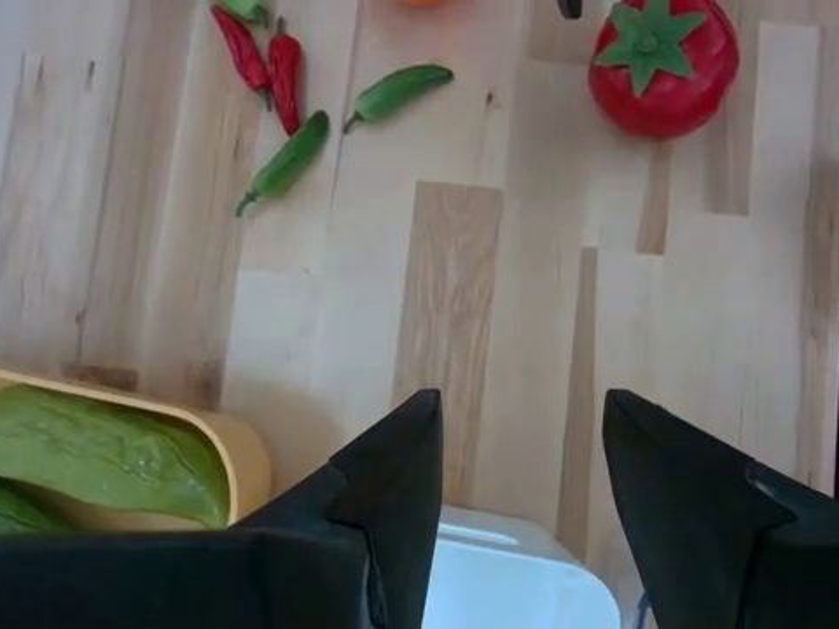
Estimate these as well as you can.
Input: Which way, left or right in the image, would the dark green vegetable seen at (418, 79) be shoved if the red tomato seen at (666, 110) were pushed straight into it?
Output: Left
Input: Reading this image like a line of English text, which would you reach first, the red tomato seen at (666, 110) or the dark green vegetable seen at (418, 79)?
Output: The dark green vegetable
